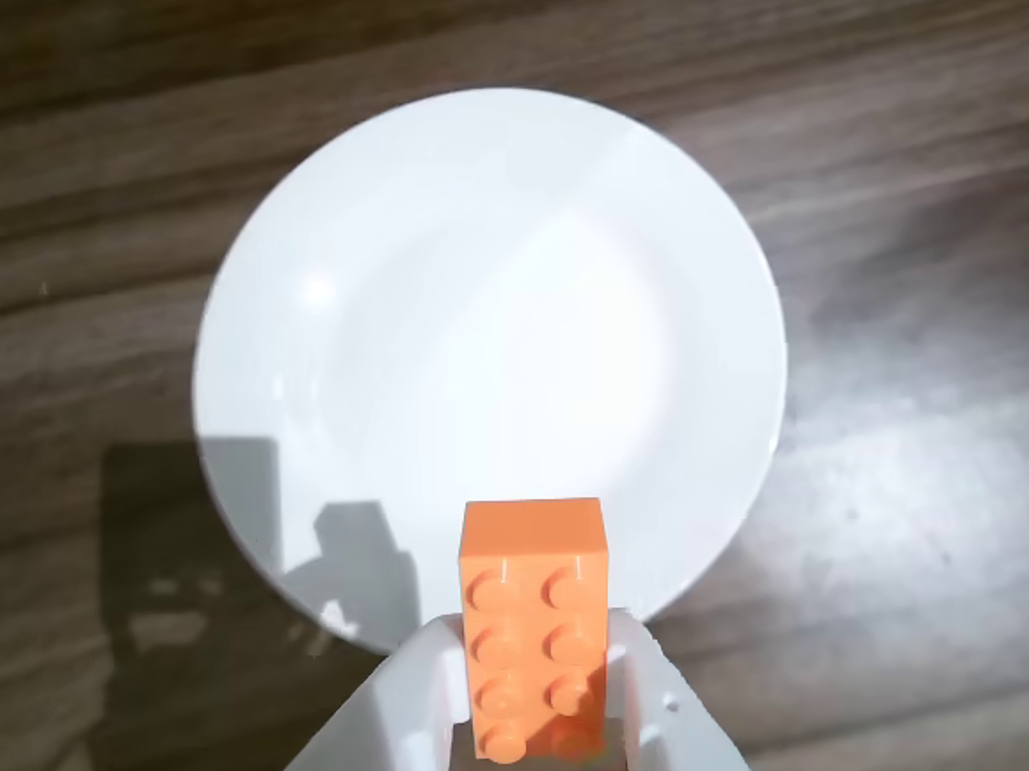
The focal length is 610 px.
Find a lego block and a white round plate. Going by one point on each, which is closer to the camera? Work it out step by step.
Lego block: pixel (532, 622), depth ~ 8.5 cm
White round plate: pixel (491, 345), depth ~ 19.8 cm
Comparison: 8.5 < 19.8
Closer to the camera: lego block
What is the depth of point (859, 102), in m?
0.21
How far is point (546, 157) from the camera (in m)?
0.20
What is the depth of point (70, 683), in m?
0.19
